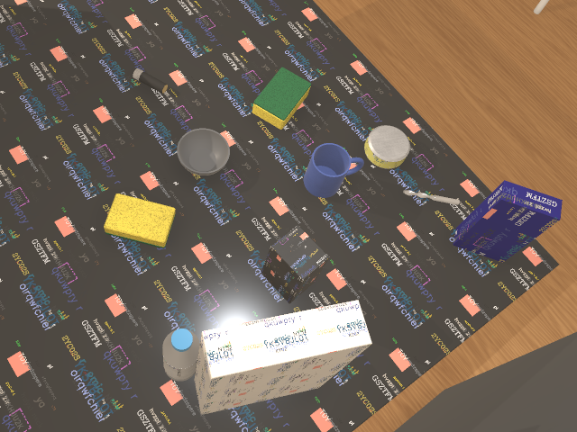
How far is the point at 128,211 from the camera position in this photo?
1.053m

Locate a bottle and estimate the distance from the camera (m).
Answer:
(180, 354), 0.851 m

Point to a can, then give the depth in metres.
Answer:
(387,147), 1.198 metres

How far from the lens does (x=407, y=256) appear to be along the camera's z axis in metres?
1.140

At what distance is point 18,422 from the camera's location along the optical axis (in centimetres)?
90.2

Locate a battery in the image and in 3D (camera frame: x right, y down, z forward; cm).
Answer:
(150, 80), at (-27.5, -27.0, 119.2)

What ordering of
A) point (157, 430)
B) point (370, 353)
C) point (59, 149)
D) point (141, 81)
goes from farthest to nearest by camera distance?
point (141, 81)
point (59, 149)
point (370, 353)
point (157, 430)

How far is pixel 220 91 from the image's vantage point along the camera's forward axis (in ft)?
4.045

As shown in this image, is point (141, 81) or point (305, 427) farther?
point (141, 81)

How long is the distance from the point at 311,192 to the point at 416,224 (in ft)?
0.686

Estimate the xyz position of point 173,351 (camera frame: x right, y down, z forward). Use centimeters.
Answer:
(-16.3, 19.3, 85.2)

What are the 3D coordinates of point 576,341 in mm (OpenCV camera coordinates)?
(541, 237, 1176)

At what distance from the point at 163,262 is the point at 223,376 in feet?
1.321

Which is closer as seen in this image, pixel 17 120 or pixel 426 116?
pixel 17 120

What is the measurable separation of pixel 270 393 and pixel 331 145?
461 millimetres

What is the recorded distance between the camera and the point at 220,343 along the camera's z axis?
705mm

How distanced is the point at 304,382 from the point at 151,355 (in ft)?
0.850

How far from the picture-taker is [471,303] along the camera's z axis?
1120 mm

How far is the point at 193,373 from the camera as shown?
0.967 meters

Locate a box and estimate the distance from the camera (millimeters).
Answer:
[294,264], 960 millimeters

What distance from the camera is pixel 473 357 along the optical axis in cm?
191.8
